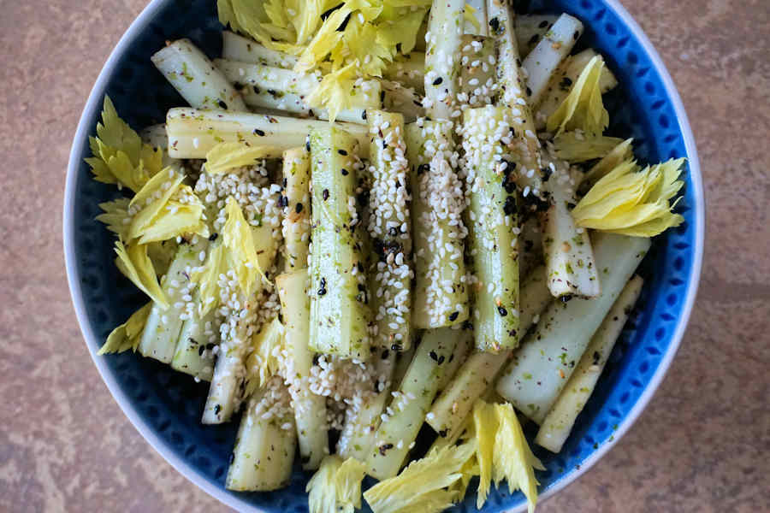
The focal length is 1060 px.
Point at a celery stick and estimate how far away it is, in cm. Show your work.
Position in the image: (492, 227)
Edges: (485, 108), (499, 350)
Size in the image = sqrt((499 - 485)^2 + (350 - 108)^2) = 242 px
Physical size: about 6.6 cm
Depth = focal length * physical size / size in the image = 1060 * 6.6 / 242 = 28.9 cm
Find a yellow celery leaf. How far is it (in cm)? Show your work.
Position in the image: (632, 200)
Edges: (573, 217), (682, 185)
Size in the image = sqrt((682 - 573)^2 + (217 - 185)^2) = 114 px
Physical size: about 3.1 cm
Depth = focal length * physical size / size in the image = 1060 * 3.1 / 114 = 28.8 cm
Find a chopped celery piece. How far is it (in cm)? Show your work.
Position in the image: (567, 331)
Edges: (516, 406), (634, 237)
Size in the image = sqrt((634 - 516)^2 + (406 - 237)^2) = 206 px
Physical size: about 5.9 cm
Depth = focal length * physical size / size in the image = 1060 * 5.9 / 206 = 30.4 cm
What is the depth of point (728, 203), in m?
0.354
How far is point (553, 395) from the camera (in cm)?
30.2
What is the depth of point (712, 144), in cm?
35.5
